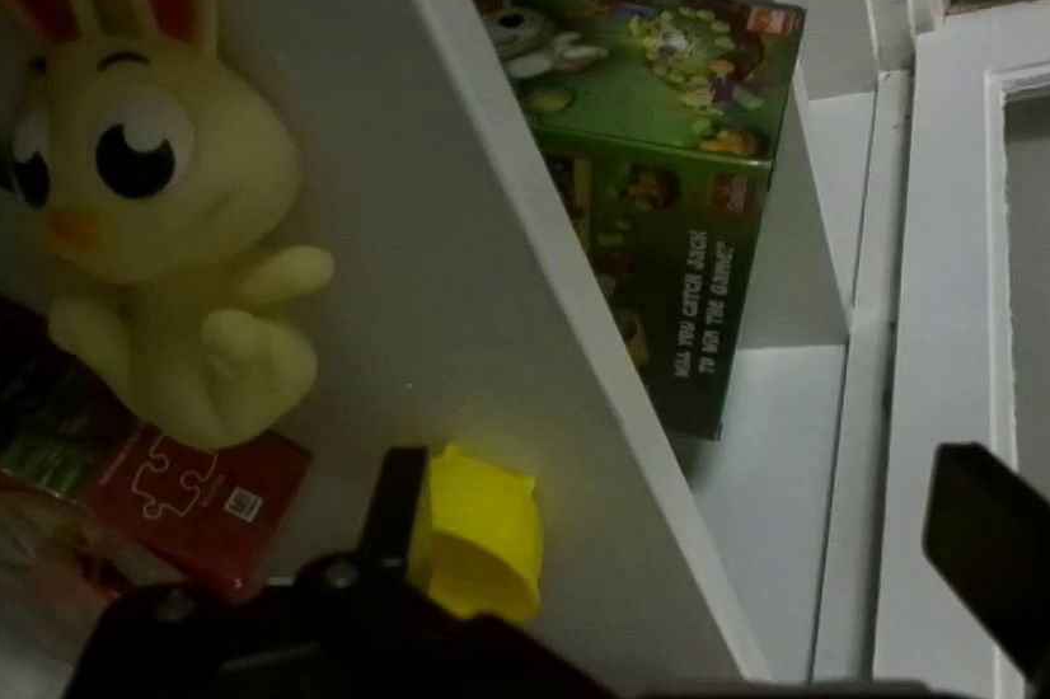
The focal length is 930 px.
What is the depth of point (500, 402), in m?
0.262
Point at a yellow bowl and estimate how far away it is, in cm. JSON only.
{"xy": [484, 522], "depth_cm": 26.5}
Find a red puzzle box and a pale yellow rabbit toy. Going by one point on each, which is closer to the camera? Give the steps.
Red puzzle box: at (198, 497), depth: about 29.6 cm
Pale yellow rabbit toy: at (186, 179), depth: about 18.1 cm
Compare the depths: 18.1 < 29.6
Closer: pale yellow rabbit toy
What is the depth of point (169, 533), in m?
0.288
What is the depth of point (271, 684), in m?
0.112
